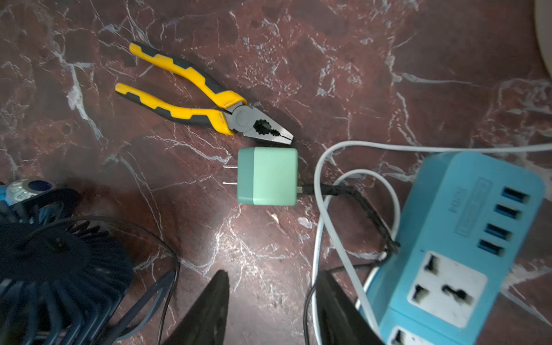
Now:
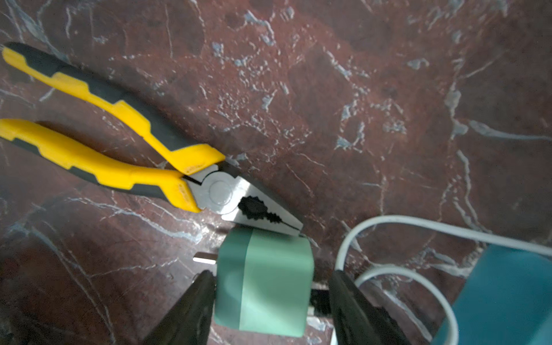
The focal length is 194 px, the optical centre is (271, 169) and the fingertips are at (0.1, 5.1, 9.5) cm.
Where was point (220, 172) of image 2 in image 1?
[243, 105]
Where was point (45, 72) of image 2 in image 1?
[150, 54]
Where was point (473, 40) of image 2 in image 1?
[399, 25]
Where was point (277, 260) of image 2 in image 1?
[275, 152]
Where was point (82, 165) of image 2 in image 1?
[163, 105]
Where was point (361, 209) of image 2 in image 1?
[335, 135]
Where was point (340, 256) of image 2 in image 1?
[319, 162]
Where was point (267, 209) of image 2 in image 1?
[271, 127]
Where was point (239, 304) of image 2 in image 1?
[252, 184]
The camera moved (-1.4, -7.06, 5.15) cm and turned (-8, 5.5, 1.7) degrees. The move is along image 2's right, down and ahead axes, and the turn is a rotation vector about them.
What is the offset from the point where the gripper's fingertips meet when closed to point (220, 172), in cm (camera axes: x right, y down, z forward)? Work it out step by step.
In image 1: (243, 105)
Lens distortion: small, but non-square pixels can throw off triangulation
Depth ≈ 9.6 cm
Right of the camera = (x - centre x) · depth / focal length = (220 - 271) · 9.6 / 194 = -2.5 cm
Down from the camera = (y - centre y) · depth / focal length = (172 - 169) · 9.6 / 194 = 0.1 cm
Offset = (right, down, depth) - fingertips = (-2.5, 0.1, 9.6) - (0.1, 5.1, 9.5) = (-2.6, -5.0, 0.1) cm
If I closed now, would that point be between the fingertips? no
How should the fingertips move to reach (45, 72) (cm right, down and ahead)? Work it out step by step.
In image 1: (150, 54)
Lens distortion: small, but non-square pixels can throw off triangulation
Depth ≈ 9.8 cm
Right of the camera ≈ -11.4 cm
Down from the camera ≈ -4.6 cm
Offset = (right, down, depth) - fingertips = (-11.4, -4.6, 9.8) - (0.1, 5.1, 9.5) = (-11.5, -9.7, 0.3) cm
If I closed now, would that point be between the fingertips? no
